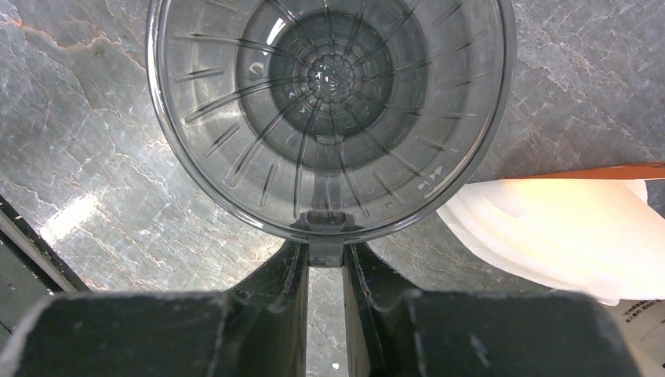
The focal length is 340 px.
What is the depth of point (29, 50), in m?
0.273
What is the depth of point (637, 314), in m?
0.264
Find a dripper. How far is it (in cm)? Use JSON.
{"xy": [329, 118], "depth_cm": 15.8}
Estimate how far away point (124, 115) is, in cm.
28.4
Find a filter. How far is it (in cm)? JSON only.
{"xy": [550, 228], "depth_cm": 22.9}
